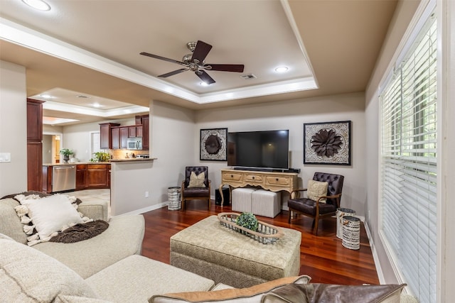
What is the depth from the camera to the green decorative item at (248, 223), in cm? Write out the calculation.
Opposite edges: (236, 217), (258, 225)
Actual size across the line of sight ≈ 24.0 cm
Size in the image = √((258 - 236)² + (225 - 217)²) = 23 px
Focal length ≈ 210 px
Distance = focal length · actual size / size in the image = 210 · 24.0 / 23 = 219.1 cm
